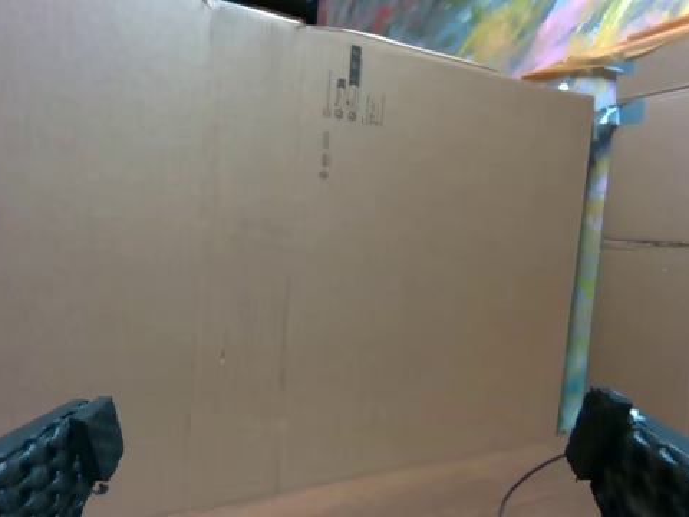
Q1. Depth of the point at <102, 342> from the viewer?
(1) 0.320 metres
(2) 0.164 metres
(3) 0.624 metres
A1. (3)

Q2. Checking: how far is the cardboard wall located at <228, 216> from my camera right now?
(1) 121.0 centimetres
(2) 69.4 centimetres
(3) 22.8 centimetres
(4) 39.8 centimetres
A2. (2)

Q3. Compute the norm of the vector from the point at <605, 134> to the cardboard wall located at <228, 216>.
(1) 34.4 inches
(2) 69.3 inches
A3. (1)

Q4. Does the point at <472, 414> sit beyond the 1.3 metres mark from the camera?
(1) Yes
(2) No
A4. (2)

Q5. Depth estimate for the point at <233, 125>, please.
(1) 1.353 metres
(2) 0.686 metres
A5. (2)

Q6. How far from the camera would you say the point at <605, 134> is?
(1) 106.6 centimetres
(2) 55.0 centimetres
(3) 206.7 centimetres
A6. (1)

